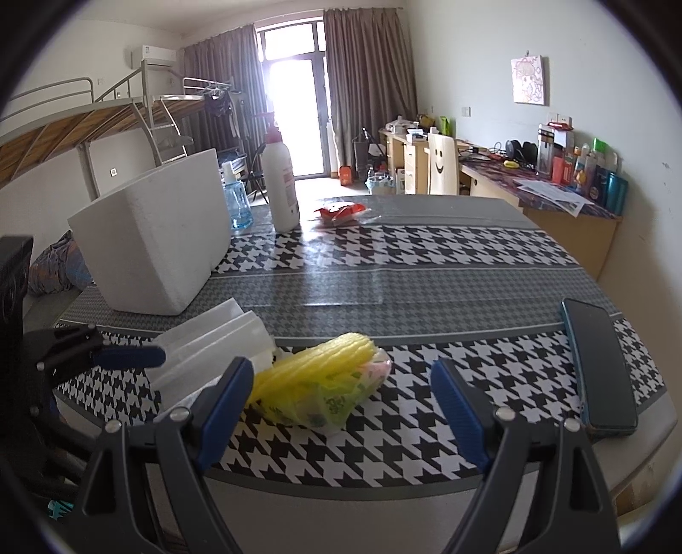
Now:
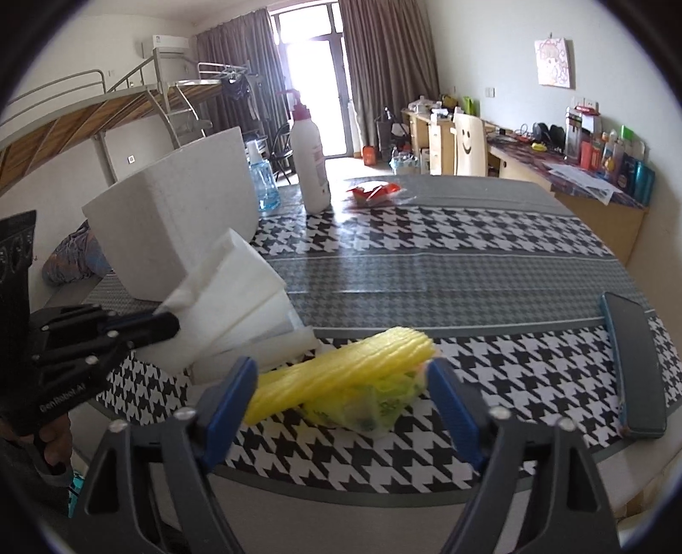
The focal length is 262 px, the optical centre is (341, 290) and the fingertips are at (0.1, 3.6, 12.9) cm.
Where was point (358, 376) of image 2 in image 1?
[304, 374]
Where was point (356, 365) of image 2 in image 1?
[303, 364]
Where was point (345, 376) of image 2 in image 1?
[293, 375]
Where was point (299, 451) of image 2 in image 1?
[259, 447]
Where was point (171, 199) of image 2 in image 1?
[150, 216]
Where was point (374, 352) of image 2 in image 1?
[319, 353]
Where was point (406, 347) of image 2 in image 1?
[348, 348]
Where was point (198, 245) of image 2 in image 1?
[175, 261]
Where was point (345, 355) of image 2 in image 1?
[297, 358]
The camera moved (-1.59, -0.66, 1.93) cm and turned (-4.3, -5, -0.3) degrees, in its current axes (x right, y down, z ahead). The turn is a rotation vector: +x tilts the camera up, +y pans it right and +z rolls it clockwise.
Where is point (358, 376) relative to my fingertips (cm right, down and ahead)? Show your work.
Same point in image 1: (304, 374)
Lens distortion: small
Corrected for the turn = (304, 374) rotated by (4.3, 5, 0.3) degrees = (327, 352)
Disparity in x = 327 - 358 = -31 px
Pixels from centre = 327 - 341 = -14 px
Depth = (focal length * move right - pixels from centre * move ahead) / disparity = (262 * (-1.59) - (-14) * 1.93) / (-31) = (-416.58 - (-27.02)) / (-31) = -389.56 / (-31) = 12.6 cm
Right of the camera: about 0.8 cm
Down from the camera: about 4.3 cm
From the fingertips = (right, down, depth) - fingertips = (0.8, 4.3, 12.6) - (0.1, 3.6, 12.9) = (0.7, 0.7, -0.3) cm
Between the fingers? yes
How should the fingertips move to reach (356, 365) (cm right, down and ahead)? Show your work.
Same point in image 1: (303, 364)
Lens distortion: small
Corrected for the turn = (303, 364) rotated by (4.3, 5, 0.3) degrees = (326, 342)
Disparity in x = 326 - 356 = -30 px
Pixels from centre = 326 - 341 = -15 px
Depth = (focal length * move right - pixels from centre * move ahead) / disparity = (262 * (-1.59) - (-15) * 1.93) / (-30) = (-416.58 - (-28.95)) / (-30) = -387.63 / (-30) = 12.9 cm
Right of the camera = (x - centre x) * depth / focal length = (356 - 341) * 12.9 / 262 = 0.7 cm
Down from the camera = (y - centre y) * depth / focal length = (365 - 290) * 12.9 / 262 = 3.7 cm
From the fingertips = (right, down, depth) - fingertips = (0.7, 3.7, 12.9) - (0.1, 3.6, 12.9) = (0.6, 0.1, 0.0) cm
Between the fingers? yes
